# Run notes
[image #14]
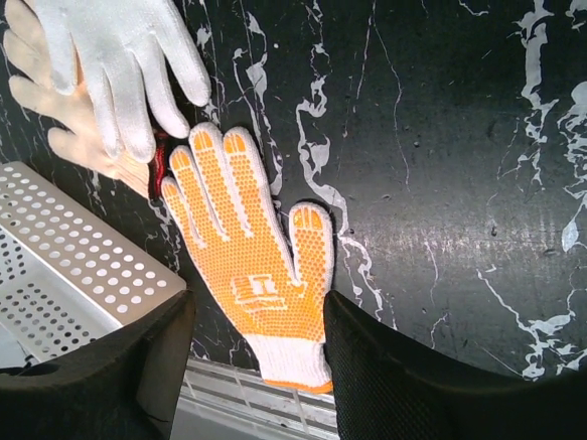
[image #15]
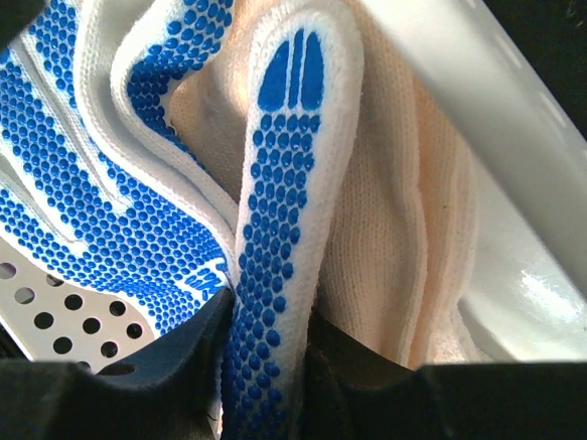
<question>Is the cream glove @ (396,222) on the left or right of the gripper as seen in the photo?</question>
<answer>Right</answer>
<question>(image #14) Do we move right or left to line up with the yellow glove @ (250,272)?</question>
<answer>Left</answer>
